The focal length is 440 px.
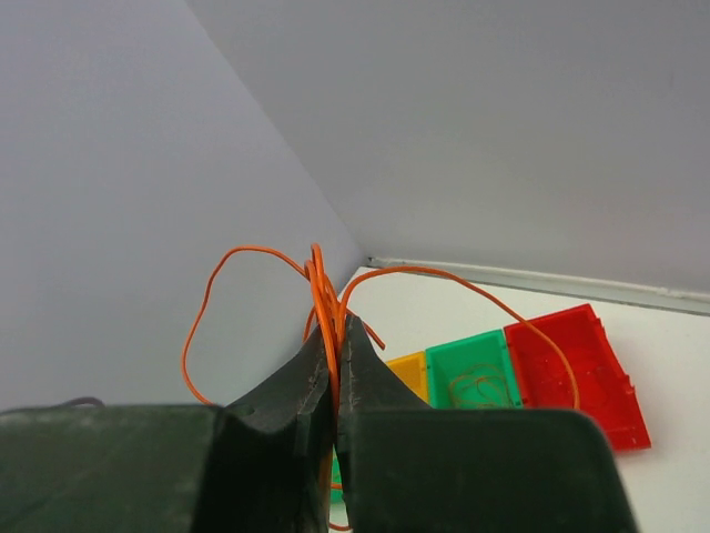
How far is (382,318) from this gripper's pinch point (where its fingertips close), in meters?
0.736

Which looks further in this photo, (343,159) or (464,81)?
(343,159)

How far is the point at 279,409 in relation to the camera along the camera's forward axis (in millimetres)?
74

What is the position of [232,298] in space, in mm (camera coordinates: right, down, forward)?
(-240, 55, 844)

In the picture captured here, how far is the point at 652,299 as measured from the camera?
2.099ft

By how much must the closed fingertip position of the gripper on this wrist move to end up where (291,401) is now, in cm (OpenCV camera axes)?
(-0.7, 0.4, -7.1)

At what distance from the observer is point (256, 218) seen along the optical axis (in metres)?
0.859

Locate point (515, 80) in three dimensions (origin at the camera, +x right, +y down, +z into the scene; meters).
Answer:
(0.191, -0.228, 0.525)

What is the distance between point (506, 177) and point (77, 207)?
2.100 ft

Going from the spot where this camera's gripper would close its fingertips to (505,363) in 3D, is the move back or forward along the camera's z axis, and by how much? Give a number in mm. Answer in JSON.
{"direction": "forward", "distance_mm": 436}

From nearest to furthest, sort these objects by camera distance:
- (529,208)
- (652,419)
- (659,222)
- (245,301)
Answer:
(652,419)
(659,222)
(529,208)
(245,301)

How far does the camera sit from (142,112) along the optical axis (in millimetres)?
693

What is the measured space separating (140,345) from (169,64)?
468 mm

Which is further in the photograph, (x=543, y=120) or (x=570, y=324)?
(x=570, y=324)

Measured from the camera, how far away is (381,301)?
916 mm

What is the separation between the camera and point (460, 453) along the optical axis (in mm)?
32

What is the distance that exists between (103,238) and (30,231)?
94 millimetres

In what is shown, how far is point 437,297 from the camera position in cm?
84.2

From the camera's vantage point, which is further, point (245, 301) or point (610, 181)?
point (245, 301)

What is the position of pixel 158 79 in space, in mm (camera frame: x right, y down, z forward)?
(-322, -308, 703)

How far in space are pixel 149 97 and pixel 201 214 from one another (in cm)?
20.5

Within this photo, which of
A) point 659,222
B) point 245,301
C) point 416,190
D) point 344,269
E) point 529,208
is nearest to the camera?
point 659,222

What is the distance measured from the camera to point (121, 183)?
0.685 meters

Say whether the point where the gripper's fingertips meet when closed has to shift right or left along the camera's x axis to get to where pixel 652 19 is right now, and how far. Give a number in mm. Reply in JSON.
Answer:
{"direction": "right", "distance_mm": 281}

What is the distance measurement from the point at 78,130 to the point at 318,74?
36.9 centimetres

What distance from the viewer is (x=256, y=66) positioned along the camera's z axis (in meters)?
0.761

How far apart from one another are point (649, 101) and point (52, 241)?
0.786 m
